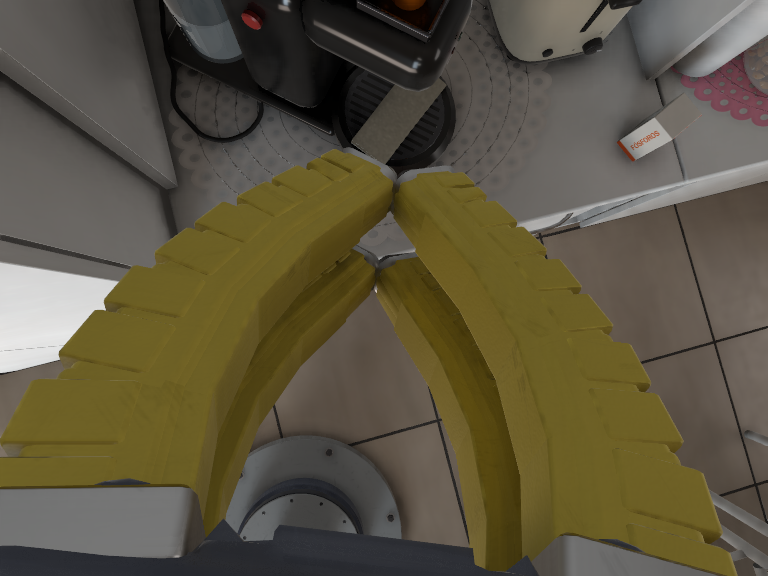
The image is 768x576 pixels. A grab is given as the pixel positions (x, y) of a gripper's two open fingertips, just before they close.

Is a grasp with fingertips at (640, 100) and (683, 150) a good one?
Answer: Yes

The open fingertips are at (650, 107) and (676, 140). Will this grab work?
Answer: Yes

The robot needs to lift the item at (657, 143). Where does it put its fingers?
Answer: [[646, 108], [675, 143]]

